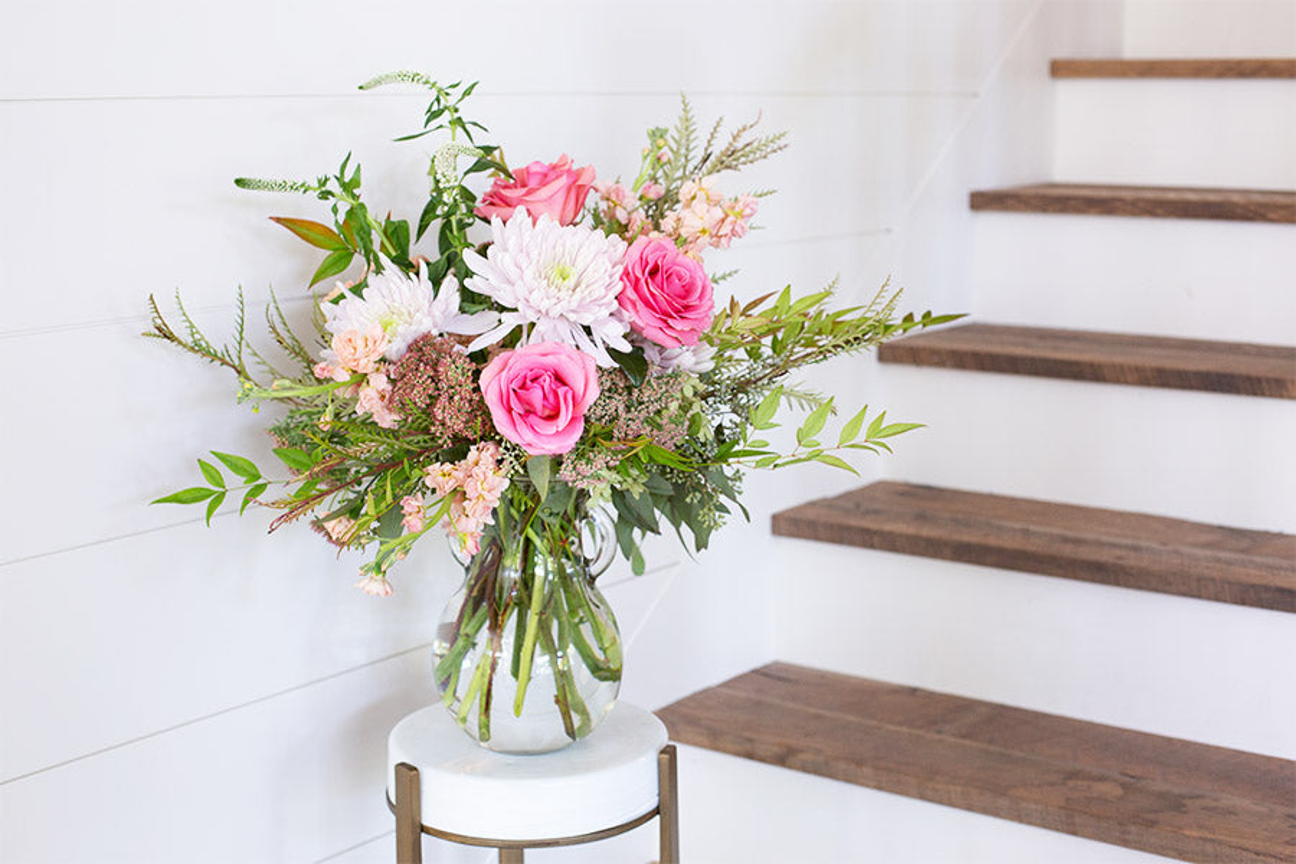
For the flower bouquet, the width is 0.6 meters.
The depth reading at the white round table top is 1.8 meters.
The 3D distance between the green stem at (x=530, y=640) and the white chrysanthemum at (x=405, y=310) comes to 0.3 meters.
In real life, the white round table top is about 0.2 meters long.
